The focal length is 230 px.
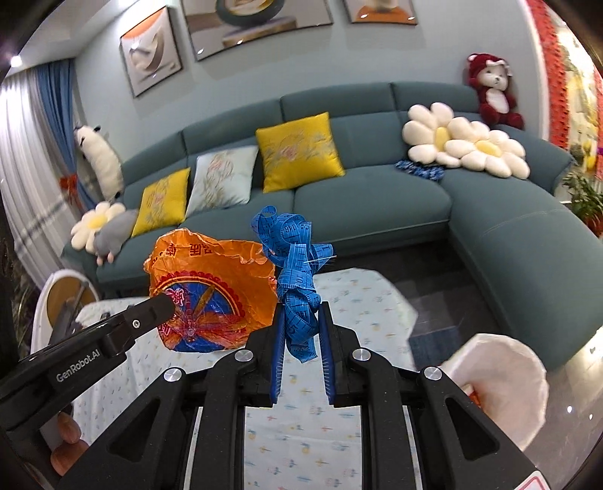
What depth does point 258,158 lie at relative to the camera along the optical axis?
1.27 m

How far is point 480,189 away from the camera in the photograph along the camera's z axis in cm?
77.5

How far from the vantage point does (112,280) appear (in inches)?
42.70

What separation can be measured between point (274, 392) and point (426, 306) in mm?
1023

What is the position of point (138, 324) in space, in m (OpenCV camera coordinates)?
(-0.089, 0.038, 0.100)

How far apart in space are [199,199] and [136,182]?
839mm

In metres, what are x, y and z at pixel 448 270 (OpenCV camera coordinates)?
(0.738, 0.085, 1.019)

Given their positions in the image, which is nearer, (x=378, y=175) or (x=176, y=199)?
(x=378, y=175)

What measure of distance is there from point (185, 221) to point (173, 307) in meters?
1.25

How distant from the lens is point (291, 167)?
1.15 m

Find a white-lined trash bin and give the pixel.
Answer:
(501, 381)

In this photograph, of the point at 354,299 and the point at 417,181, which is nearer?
the point at 354,299

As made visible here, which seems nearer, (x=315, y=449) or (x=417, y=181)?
(x=315, y=449)

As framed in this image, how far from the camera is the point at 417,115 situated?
1.09 meters

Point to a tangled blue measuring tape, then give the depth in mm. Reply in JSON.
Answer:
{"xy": [296, 264], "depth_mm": 122}

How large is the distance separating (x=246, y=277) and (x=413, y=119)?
1.43m

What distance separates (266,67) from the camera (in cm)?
115.2

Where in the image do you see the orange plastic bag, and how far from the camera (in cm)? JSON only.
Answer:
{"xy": [211, 287], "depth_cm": 15.0}

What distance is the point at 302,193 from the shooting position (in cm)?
111.3

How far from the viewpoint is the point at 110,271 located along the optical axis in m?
1.08
